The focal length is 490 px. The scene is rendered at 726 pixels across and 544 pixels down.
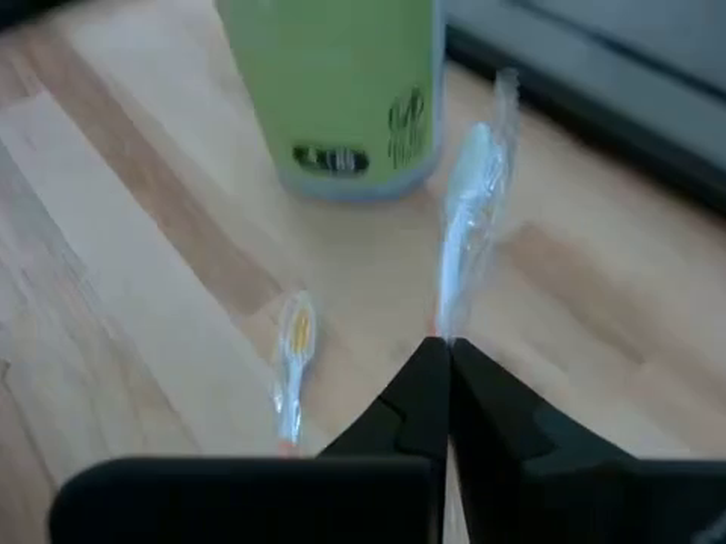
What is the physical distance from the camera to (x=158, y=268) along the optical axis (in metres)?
0.277

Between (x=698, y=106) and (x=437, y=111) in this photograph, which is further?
(x=698, y=106)

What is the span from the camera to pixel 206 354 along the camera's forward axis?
9.61 inches

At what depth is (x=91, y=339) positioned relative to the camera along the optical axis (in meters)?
0.257

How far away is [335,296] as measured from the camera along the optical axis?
0.832 ft

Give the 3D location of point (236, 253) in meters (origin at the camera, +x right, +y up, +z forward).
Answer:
(-0.069, 0.010, 0.277)

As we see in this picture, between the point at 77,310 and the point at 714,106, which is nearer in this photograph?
the point at 77,310

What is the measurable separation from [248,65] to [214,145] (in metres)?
0.108

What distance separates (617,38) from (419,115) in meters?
0.215

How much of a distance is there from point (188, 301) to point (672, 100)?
0.328 m

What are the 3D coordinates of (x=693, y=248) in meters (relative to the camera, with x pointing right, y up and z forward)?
(0.174, 0.012, 0.244)

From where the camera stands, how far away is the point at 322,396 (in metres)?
0.225

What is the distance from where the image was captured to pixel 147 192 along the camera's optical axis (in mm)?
311

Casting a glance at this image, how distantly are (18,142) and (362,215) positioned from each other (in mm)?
250

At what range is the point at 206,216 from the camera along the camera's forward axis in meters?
0.294

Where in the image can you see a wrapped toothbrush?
(468,212)

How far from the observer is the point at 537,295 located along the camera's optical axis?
0.240 metres

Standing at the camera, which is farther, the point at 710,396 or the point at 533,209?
the point at 533,209
